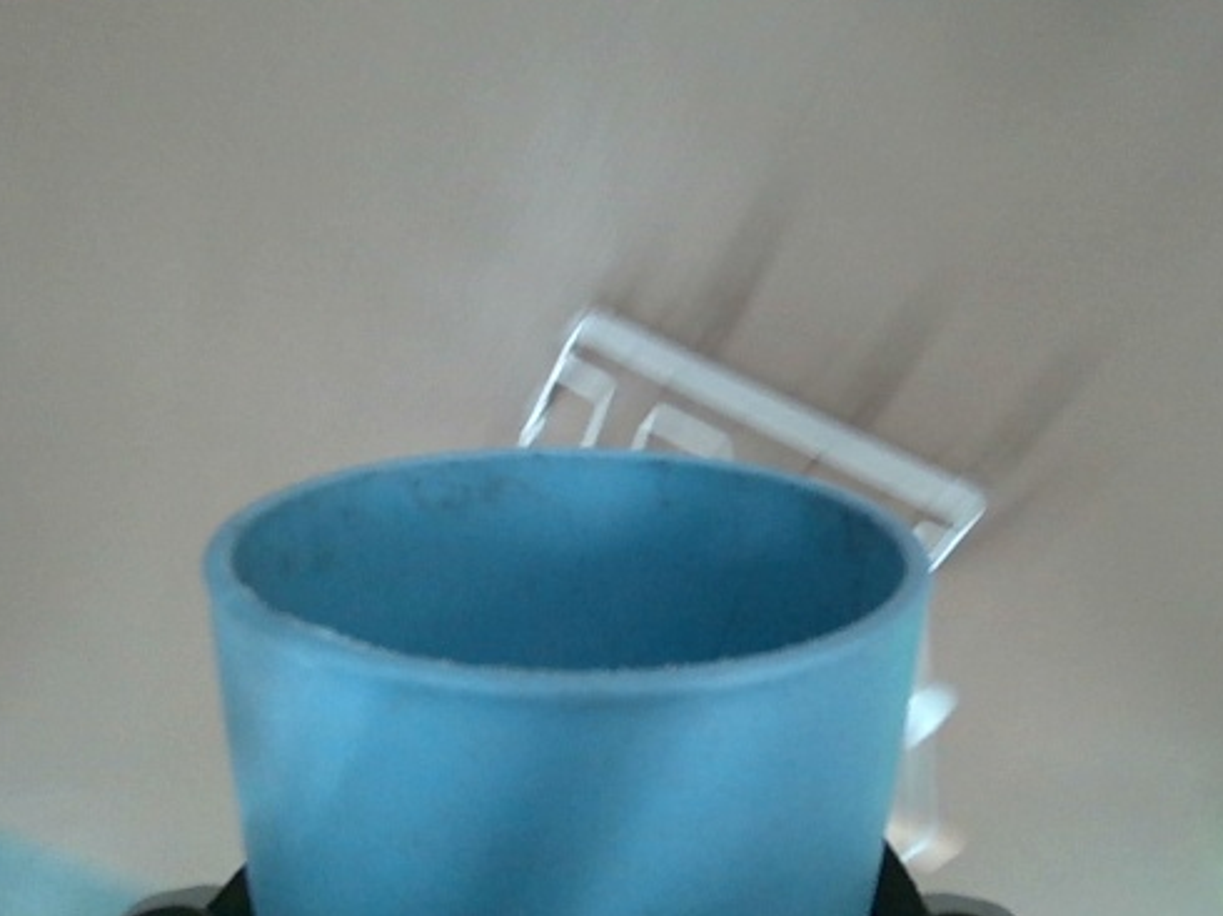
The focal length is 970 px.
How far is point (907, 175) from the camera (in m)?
0.41
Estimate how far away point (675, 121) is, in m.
0.42
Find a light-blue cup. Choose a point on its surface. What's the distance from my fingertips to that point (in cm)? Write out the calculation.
Where the fingertips would meet: pixel (586, 858), depth ≈ 16.4 cm
Light-blue cup: pixel (565, 707), depth ≈ 9.1 cm
Forward = object depth - fingertip depth = 9.1 - 16.4 = -7.3 cm
Right of the fingertips ≈ 0.3 cm
Down from the fingertips ≈ -4.2 cm
Total distance = √(forward² + right² + down²) = √((-7.3)² + 0.3² + (-4.2)²) = 8.4 cm
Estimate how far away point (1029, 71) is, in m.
0.38
